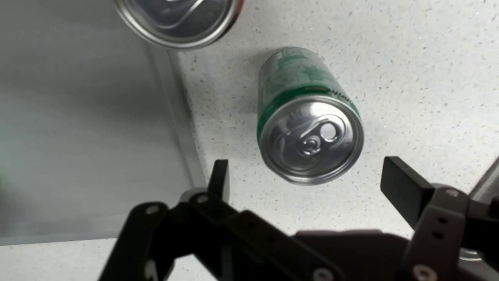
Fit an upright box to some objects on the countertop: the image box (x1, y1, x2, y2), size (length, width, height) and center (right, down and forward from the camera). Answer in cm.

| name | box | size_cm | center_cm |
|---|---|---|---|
| green soda can | [257, 47, 364, 185] | [5.3, 5.2, 10.6] | [3.4, -2.7, 19.0] |

